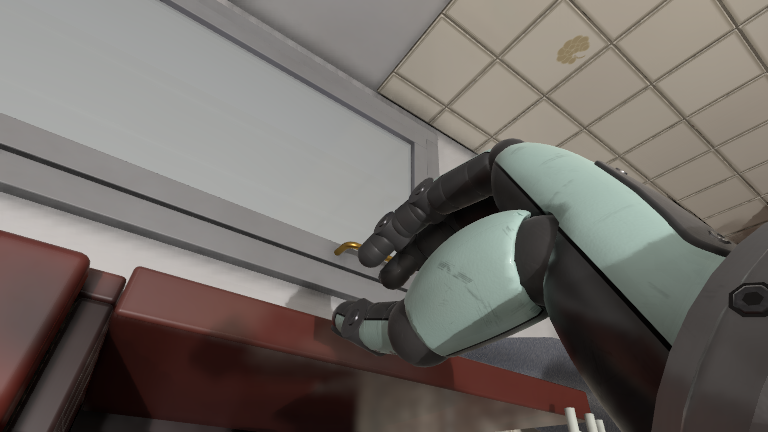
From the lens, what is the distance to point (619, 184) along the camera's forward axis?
75 millimetres

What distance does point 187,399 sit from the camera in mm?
268

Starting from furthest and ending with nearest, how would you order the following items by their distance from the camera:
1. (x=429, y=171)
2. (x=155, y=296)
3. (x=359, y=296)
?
(x=429, y=171) > (x=359, y=296) > (x=155, y=296)

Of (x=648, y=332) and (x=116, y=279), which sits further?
(x=116, y=279)

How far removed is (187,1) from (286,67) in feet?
0.585

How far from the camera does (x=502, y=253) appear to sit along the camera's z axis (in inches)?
2.99

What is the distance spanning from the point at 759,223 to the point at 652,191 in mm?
1572

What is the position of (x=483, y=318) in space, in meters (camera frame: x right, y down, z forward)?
(0.021, 0.021, 0.080)

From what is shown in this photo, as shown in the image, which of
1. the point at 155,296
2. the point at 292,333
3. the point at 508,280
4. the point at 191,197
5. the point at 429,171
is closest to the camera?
the point at 508,280

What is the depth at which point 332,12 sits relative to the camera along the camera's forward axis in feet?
2.388

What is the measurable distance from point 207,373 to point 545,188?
0.198 meters

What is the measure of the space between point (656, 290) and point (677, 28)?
912mm

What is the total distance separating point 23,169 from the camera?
1.264ft

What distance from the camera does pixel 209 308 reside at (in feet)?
0.511

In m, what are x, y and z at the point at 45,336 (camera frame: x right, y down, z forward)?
(-0.106, 0.038, 0.120)

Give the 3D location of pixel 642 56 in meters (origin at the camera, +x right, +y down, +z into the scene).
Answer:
(0.515, -0.318, 0.764)

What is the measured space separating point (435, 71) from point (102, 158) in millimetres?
619

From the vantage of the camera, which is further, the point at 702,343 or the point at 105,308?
the point at 105,308

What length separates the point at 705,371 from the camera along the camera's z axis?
0.126 feet

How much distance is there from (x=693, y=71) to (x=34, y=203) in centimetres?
110.4

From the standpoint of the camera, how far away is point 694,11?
2.266 feet

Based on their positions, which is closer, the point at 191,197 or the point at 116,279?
the point at 116,279

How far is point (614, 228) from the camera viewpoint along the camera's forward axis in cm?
6.4
